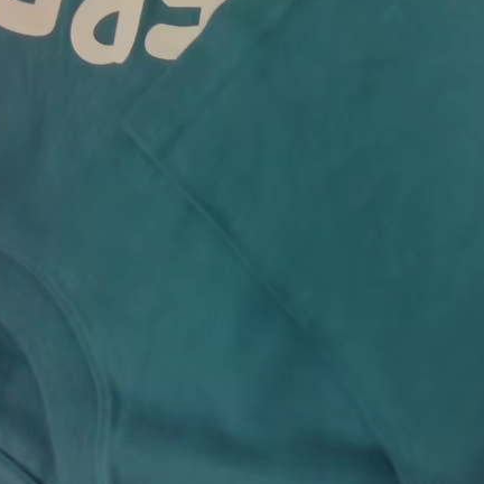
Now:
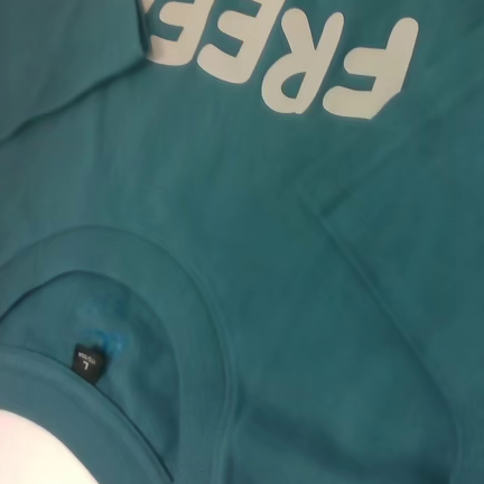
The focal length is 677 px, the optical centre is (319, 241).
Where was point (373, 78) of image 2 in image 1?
[198, 10]
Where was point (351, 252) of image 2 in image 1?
[208, 218]
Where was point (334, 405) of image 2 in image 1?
[218, 391]
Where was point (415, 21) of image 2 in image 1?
out of view
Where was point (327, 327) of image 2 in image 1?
[197, 307]
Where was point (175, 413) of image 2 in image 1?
[45, 431]
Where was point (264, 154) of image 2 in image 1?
[89, 117]
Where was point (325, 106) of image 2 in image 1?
[149, 51]
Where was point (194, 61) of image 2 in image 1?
out of view
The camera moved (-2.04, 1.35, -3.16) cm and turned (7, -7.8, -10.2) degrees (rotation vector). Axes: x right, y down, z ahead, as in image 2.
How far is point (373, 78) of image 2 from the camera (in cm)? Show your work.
In image 1: (198, 10)
Lens distortion: small
Without the rotation = (198, 10) rotated by (-7, 7.8, 10.2) degrees = (327, 92)
Parallax in x = 327 − 373 = -46 px
Pixels from centre = 327 − 319 = 8 px
Depth = (focal length × move right − pixels from centre × move ahead) ÷ parallax = (677 × (-2.04) − 8 × (-3.16)) ÷ (-46) = (-1381.08 − (-25.28)) ÷ (-46) = -1355.8 ÷ (-46) = 29.5 cm
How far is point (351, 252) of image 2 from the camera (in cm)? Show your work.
In image 1: (208, 218)
Lens distortion: small
Without the rotation = (208, 218) rotated by (-7, 7.8, 10.2) degrees = (299, 289)
Parallax in x = 299 − 351 = -52 px
Pixels from centre = 299 − 319 = -20 px
Depth = (focal length × move right − pixels from centre × move ahead) ÷ parallax = (677 × (-2.04) − (-20) × (-3.16)) ÷ (-52) = (-1381.08 − 63.2) ÷ (-52) = -1444.28 ÷ (-52) = 27.8 cm
